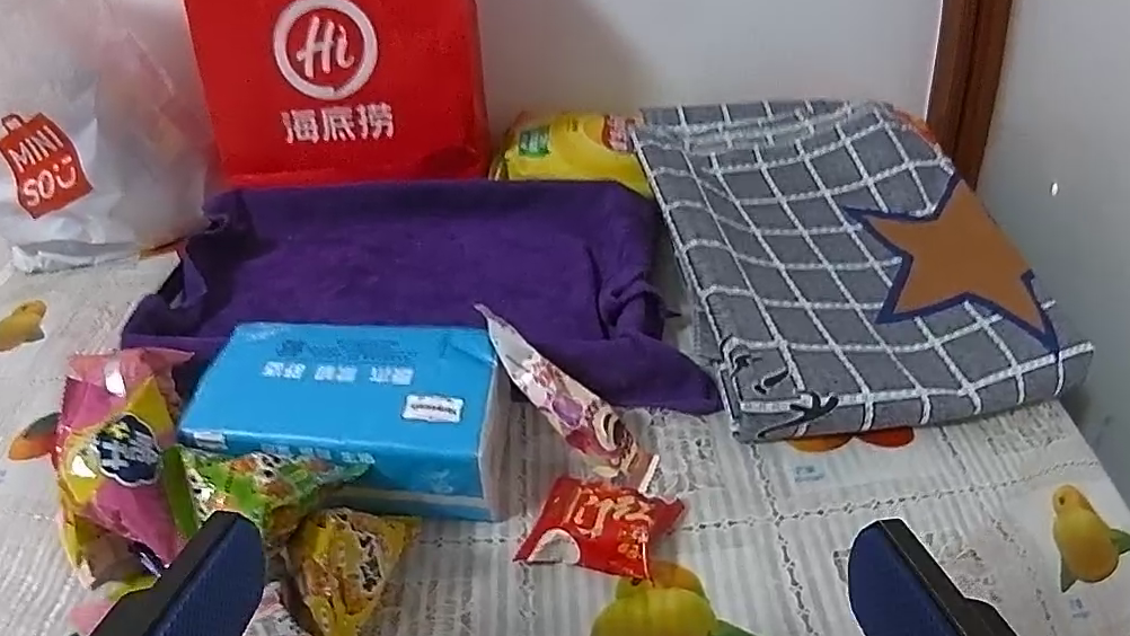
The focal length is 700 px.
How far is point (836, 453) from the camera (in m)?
0.352
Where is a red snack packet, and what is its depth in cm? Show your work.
Pixel: (594, 523)
Endpoints: (593, 570), (606, 481)
Span in pixels = √((606 − 593)² + (570 − 481)²) = 90 px
Actual span ≈ 4.1 cm
Distance from the camera = focal length × actual span / span in pixels = 700 × 4.1 / 90 = 31.9 cm
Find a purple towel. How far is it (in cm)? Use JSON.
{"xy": [550, 254], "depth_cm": 50.6}
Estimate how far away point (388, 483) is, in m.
0.308
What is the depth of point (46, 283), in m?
0.515
